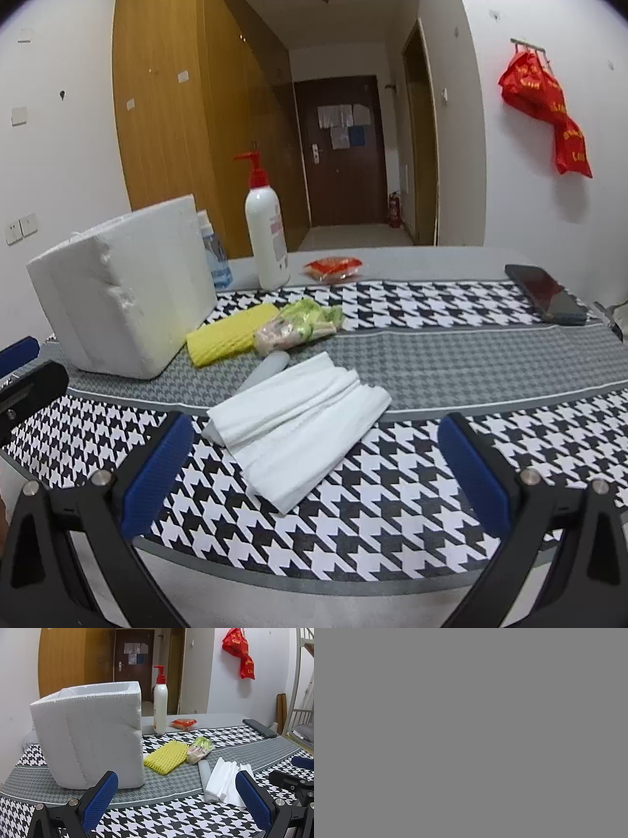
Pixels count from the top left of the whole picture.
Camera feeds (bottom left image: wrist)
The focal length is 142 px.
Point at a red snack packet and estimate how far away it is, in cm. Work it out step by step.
Location: (183, 724)
Endpoints: (170, 724), (195, 725)
Size in pixels = √((195 − 170)² + (725 − 724)²) = 25 px
Real size ≈ 8.2 cm
Depth = focal length × real size ÷ size in pixels = 142 × 8.2 ÷ 25 = 46.6 cm
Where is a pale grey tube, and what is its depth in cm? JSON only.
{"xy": [205, 777], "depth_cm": 25.5}
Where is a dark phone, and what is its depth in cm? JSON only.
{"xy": [259, 728], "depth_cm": 49.5}
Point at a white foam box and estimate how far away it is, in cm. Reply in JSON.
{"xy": [90, 735], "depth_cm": 16.6}
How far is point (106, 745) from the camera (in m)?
0.18
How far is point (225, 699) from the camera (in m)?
1.53
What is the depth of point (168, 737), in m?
0.41
